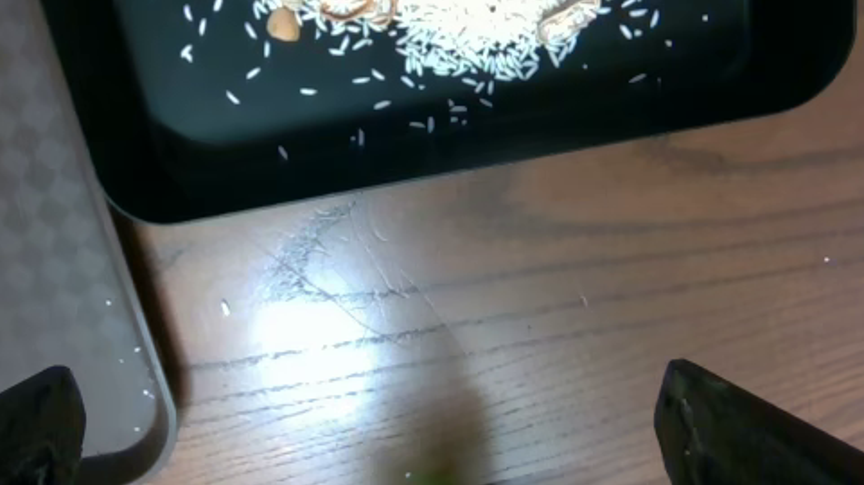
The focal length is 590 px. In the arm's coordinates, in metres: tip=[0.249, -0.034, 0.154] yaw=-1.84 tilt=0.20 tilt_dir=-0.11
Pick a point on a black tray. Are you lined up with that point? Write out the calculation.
Black tray: pixel (185, 157)
Going straight down, the gripper lands at: (371, 191)
Error right in the picture: about -0.082 m
Error up in the picture: about 0.015 m
Picture right, in the arm's axes = (cos(yaw), sin(yaw)) = (cos(-1.84), sin(-1.84)) = (-0.266, -0.964)
Picture up, in the arm's axes = (-sin(yaw), cos(yaw)) = (0.964, -0.266)
Move = error right * picture right + error up * picture up = -0.082 * (-0.266, -0.964) + 0.015 * (0.964, -0.266) = (0.036, 0.075) m
New position = tip + move = (0.249, -0.034) + (0.036, 0.075) = (0.285, 0.041) m
Length of the move = sqrt(0.036^2 + 0.075^2) = 0.083 m
Lined up (within 0.02 m)? 0.083 >= 0.02, so no
